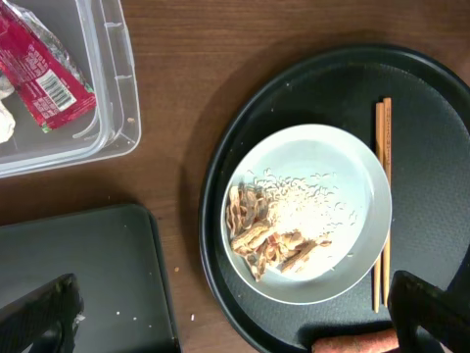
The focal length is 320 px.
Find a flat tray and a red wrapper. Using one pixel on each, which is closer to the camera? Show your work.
Flat tray: at (40, 275), depth ≈ 29.9 cm
Red wrapper: at (22, 59), depth ≈ 25.8 cm
Compare the depths: 25.8 < 29.9
Closer: red wrapper
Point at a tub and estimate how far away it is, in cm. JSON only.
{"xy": [119, 88], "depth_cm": 29.2}
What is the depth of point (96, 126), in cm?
29.0
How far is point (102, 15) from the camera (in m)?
0.29
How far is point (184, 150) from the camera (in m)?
0.32
